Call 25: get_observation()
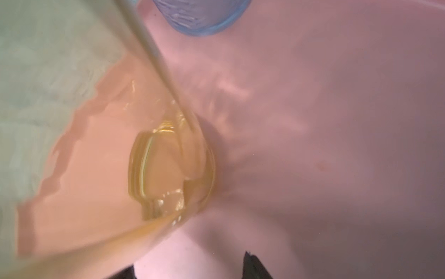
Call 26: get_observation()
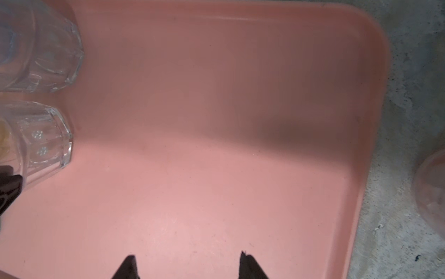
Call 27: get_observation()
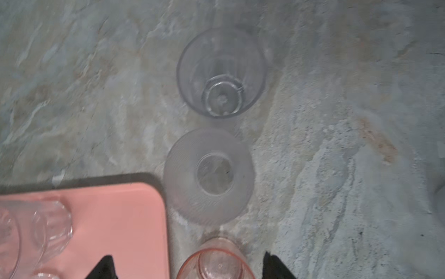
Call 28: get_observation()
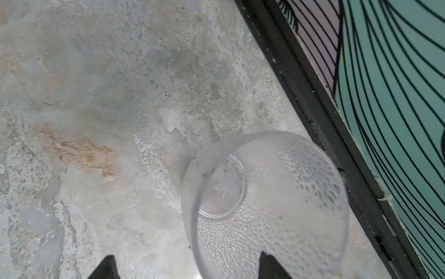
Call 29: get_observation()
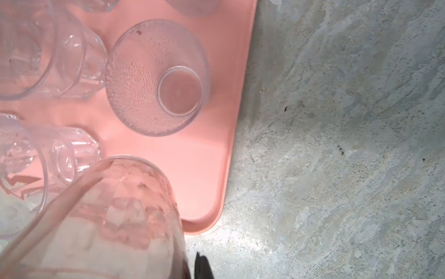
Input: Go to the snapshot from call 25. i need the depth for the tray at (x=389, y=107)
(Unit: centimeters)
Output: 14.1 centimeters
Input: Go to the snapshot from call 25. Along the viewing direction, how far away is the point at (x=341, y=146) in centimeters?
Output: 14.0 centimeters
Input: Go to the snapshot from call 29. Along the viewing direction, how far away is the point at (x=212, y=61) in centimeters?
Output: 23.3 centimeters
